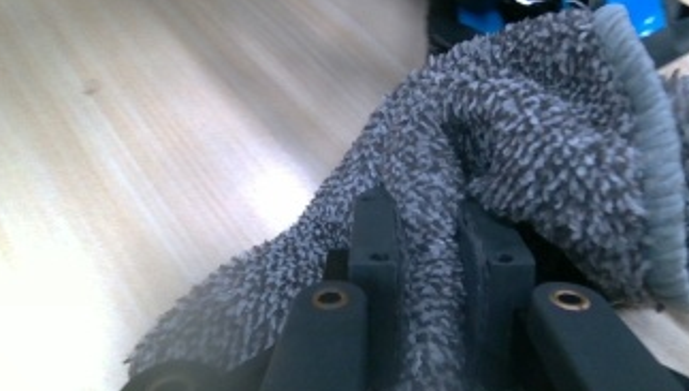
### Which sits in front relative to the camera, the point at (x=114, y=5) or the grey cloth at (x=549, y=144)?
From the camera's viewpoint, the closer of the point at (x=114, y=5) and the grey cloth at (x=549, y=144) is the grey cloth at (x=549, y=144).

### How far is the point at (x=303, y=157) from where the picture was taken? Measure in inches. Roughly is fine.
The point at (x=303, y=157) is at a depth of 5in.

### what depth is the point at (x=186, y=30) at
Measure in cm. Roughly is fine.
The point at (x=186, y=30) has a depth from the camera of 17cm.

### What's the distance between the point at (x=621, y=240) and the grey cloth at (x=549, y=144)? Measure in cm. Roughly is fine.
Between the point at (x=621, y=240) and the grey cloth at (x=549, y=144), the distance is 2cm.

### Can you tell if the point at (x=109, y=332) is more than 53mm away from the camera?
yes

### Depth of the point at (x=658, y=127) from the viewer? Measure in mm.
The depth of the point at (x=658, y=127) is 74mm.

